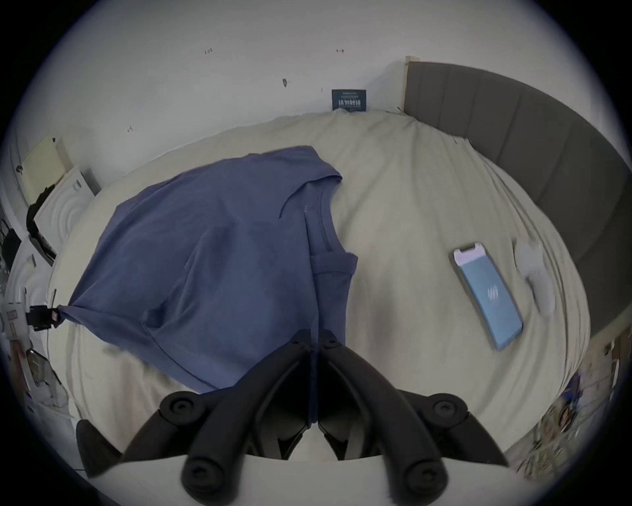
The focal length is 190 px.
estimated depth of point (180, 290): 19.4 cm.
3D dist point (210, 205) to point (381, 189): 27.8 cm.
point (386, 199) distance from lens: 26.6 cm.
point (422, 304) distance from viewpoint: 17.4 cm.
